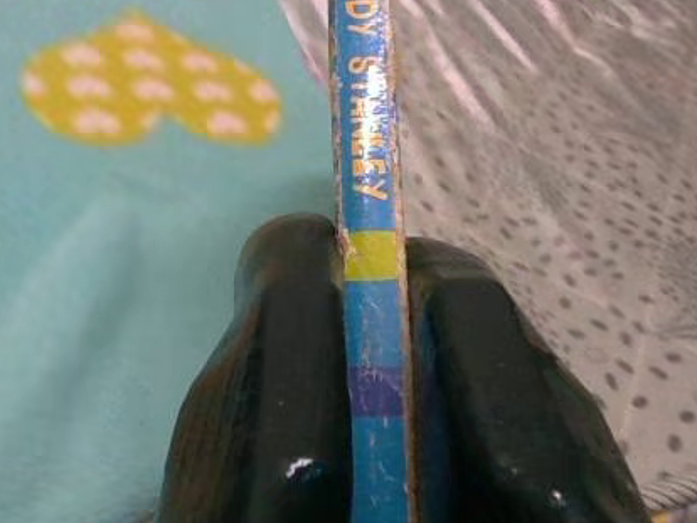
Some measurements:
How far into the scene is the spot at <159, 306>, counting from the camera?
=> The spot at <159, 306> sits about 23.7 centimeters away.
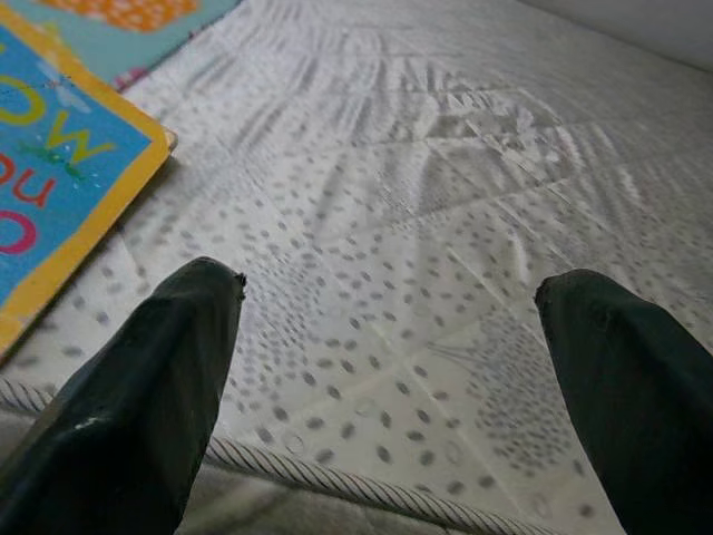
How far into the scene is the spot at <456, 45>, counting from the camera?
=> The spot at <456, 45> sits about 72.1 centimeters away.
